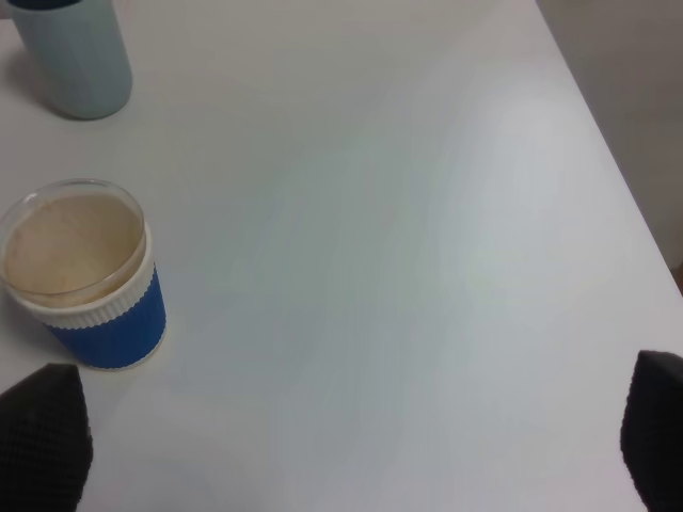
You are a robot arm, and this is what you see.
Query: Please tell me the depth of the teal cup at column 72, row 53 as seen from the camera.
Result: 45.1 centimetres
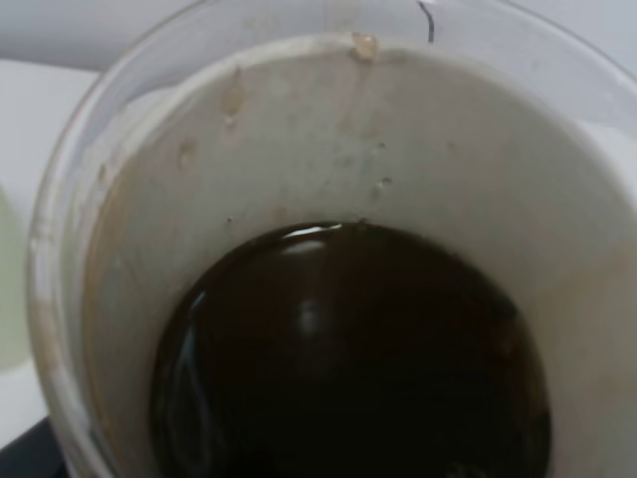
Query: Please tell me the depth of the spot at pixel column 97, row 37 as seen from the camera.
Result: 52.3 centimetres
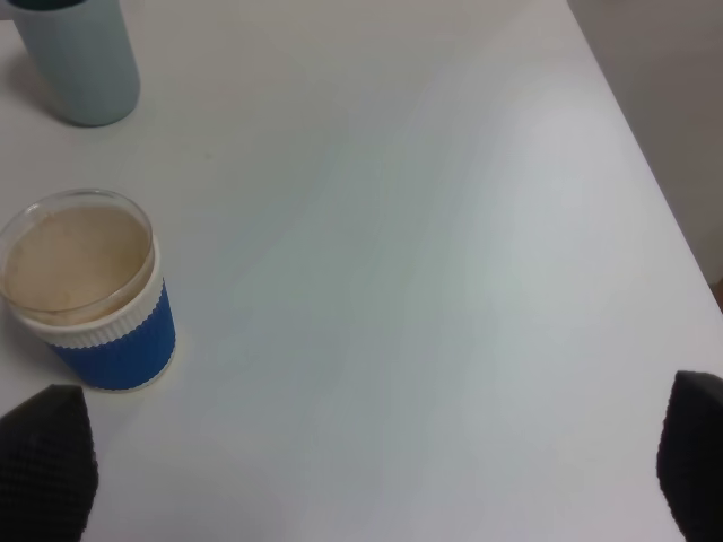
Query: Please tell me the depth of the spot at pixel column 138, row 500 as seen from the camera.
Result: 33.7 centimetres
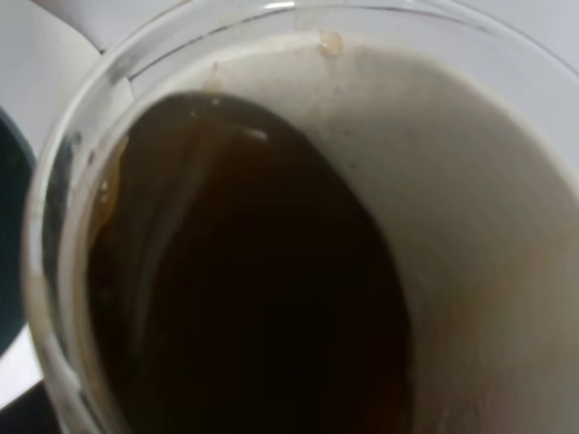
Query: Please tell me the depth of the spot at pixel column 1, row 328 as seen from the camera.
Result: 12.0 centimetres
